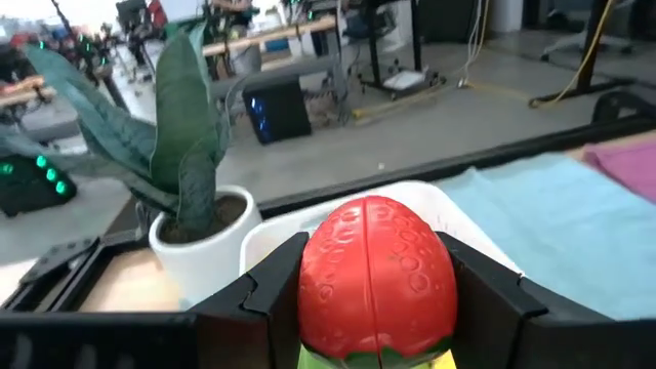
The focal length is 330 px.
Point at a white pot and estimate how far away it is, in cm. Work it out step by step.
Pixel: (201, 261)
Edges: (164, 267), (257, 211)
Size in pixels = √((257 - 164)² + (267 - 211)²) = 109 px
True size ≈ 8.7 cm
Depth = focal length · true size / size in pixels = 330 · 8.7 / 109 = 26.3 cm
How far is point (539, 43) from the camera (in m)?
3.898
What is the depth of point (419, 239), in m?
0.077
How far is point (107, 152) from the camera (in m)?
0.236
